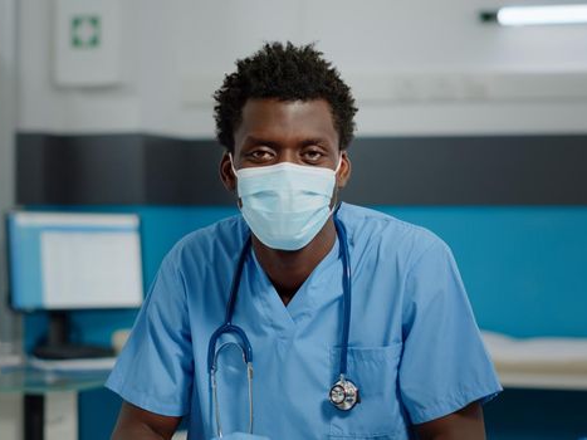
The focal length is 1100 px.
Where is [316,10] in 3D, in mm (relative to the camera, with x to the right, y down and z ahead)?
(67, -624, 3291)

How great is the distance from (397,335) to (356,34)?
191 cm

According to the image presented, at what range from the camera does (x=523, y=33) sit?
10.4 feet

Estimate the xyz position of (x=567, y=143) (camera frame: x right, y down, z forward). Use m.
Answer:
(0.78, -0.22, 3.14)

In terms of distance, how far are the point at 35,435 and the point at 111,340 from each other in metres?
0.81

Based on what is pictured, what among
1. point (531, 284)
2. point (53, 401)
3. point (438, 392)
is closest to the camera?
point (438, 392)

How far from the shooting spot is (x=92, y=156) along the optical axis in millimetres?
3268

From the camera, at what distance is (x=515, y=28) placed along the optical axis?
319cm

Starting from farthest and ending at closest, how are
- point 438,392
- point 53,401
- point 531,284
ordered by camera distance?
1. point 531,284
2. point 53,401
3. point 438,392

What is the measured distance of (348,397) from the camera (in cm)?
145

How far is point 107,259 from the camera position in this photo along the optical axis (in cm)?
295

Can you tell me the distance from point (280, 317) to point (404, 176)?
1739 mm

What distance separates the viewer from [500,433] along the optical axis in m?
3.14

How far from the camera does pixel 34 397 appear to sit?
243 cm

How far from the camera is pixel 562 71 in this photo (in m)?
3.13

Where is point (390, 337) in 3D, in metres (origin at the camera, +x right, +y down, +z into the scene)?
(0.13, 0.16, 1.49)

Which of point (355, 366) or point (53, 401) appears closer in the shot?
point (355, 366)

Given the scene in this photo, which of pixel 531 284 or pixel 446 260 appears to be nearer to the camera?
pixel 446 260

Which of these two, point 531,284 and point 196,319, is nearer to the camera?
point 196,319

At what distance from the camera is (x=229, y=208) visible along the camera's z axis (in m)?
3.35

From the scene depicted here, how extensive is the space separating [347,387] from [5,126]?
2147 millimetres

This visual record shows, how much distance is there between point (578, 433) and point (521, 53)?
1.09 meters

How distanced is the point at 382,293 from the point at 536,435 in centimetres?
179
